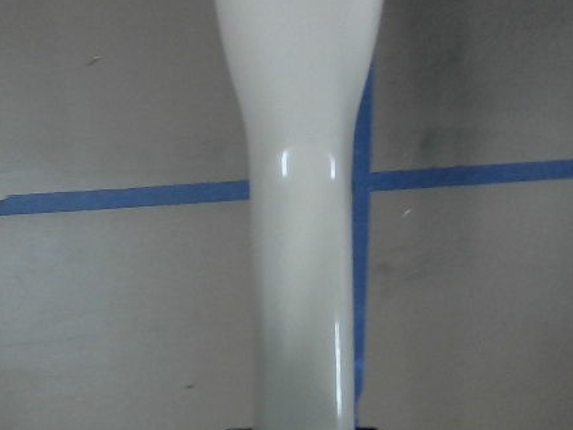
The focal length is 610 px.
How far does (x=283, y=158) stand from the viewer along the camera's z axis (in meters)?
0.138

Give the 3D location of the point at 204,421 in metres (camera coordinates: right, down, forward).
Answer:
(-0.047, 0.117, 0.339)

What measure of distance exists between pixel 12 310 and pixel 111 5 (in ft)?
0.525

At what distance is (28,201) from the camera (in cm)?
29.2

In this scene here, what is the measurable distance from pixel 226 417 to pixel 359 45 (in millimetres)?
257

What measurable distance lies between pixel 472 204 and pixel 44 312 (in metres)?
0.230

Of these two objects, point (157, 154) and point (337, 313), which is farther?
point (157, 154)

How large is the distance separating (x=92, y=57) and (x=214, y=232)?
10.1 cm

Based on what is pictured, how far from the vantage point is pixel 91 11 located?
0.271m

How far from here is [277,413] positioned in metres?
0.138

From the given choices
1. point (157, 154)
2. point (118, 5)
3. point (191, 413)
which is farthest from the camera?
point (191, 413)

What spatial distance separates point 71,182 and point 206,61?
87 millimetres

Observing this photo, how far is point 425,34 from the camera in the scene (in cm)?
29.3

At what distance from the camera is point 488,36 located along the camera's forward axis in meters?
0.297

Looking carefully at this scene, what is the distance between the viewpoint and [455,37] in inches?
11.61

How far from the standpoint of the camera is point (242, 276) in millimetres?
317

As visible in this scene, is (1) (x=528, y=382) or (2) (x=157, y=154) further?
(1) (x=528, y=382)

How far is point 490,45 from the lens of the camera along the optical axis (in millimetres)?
298

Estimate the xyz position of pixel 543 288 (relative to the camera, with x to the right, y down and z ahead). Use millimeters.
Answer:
(142, 41, 340)

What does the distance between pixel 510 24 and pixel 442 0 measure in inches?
1.41

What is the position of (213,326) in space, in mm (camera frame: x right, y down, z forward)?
(-39, 60, 323)

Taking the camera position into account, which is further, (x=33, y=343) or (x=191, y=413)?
(x=191, y=413)

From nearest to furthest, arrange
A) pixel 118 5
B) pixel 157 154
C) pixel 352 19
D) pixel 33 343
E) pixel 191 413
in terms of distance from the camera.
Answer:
pixel 352 19
pixel 118 5
pixel 157 154
pixel 33 343
pixel 191 413
